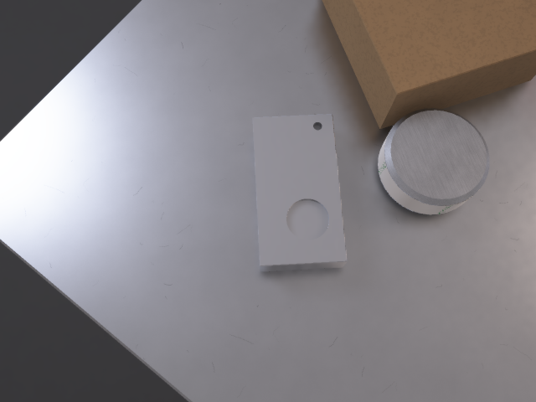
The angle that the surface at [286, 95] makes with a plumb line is 90°.
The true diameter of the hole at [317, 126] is 0.3 inches.
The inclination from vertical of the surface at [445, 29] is 90°.
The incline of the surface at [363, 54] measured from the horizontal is 90°.
